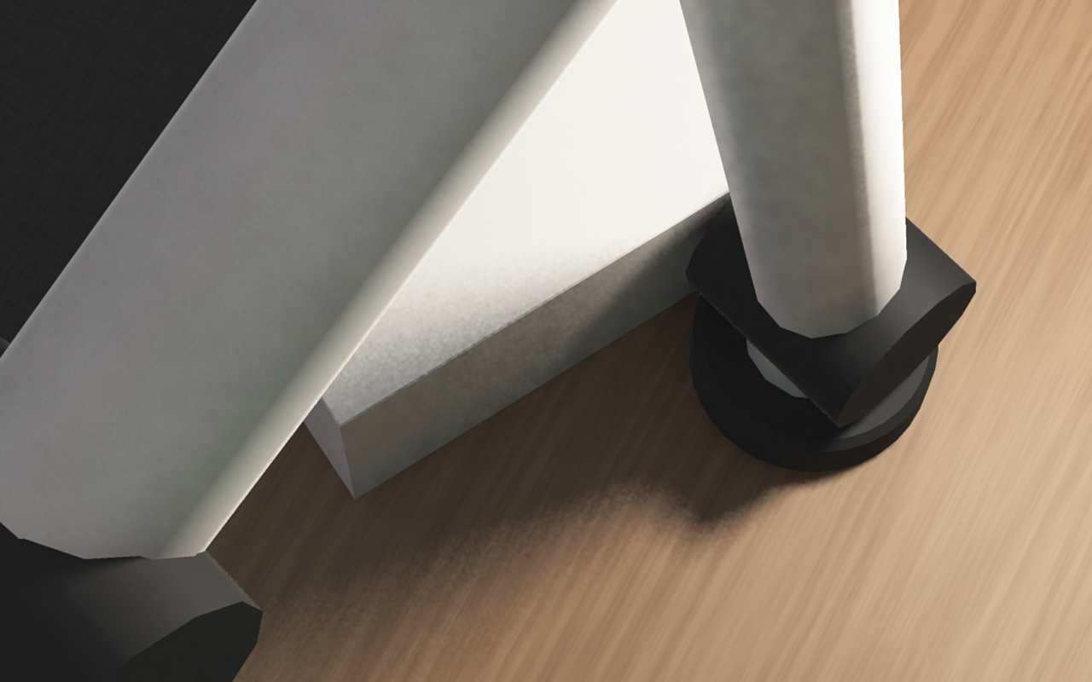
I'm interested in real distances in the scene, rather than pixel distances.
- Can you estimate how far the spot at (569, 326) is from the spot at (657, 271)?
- 4.7cm.
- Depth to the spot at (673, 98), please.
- 110.4cm.
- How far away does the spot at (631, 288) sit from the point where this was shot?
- 111.9cm.
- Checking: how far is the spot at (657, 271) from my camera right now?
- 112.0cm.
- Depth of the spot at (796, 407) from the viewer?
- 111.7cm.
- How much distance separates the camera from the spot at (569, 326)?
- 111.2cm.
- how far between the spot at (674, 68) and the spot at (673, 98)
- 1.5cm.
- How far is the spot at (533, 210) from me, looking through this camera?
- 108.4cm.
